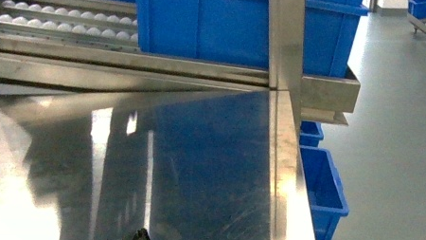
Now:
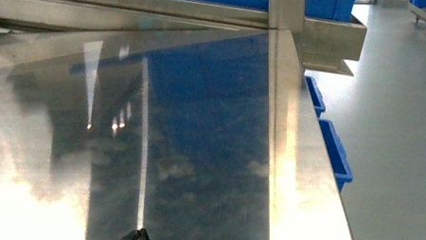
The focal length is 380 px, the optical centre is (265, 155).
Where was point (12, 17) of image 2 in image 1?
[34, 80]
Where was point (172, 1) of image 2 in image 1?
[180, 63]
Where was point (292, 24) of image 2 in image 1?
[291, 84]
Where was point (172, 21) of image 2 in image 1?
[180, 82]
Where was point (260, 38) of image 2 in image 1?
[261, 103]
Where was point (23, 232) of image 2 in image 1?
out of view
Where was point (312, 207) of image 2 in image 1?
out of view
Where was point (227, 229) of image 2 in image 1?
out of view
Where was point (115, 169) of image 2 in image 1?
out of view
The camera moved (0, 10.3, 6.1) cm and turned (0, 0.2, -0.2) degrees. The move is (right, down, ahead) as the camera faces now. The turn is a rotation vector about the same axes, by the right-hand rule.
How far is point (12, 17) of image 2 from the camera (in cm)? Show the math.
In image 1: (34, 80)
Lens distortion: small
Corrected for the turn = (34, 80) rotated by (0, -0.2, 0.2) degrees = (32, 79)
Parallax in y = 79 - 17 = 62 px
Pixels from centre = 79 - 155 = -76 px
Depth = (focal length * move down - pixels from centre * move ahead) / parallax = (380 * 10.3 - (-76) * 6.1) / 62 = (3914 - (-463.6)) / 62 = 4377.6 / 62 = 70.6 cm
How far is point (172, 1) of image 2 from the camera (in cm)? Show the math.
In image 1: (180, 63)
Lens distortion: small
Corrected for the turn = (180, 63) rotated by (0, -0.2, 0.2) degrees = (179, 63)
Parallax in y = 63 - 1 = 62 px
Pixels from centre = 63 - 155 = -92 px
Depth = (focal length * move down - pixels from centre * move ahead) / parallax = (380 * 10.3 - (-92) * 6.1) / 62 = (3914 - (-561.2)) / 62 = 4475.2 / 62 = 72.2 cm
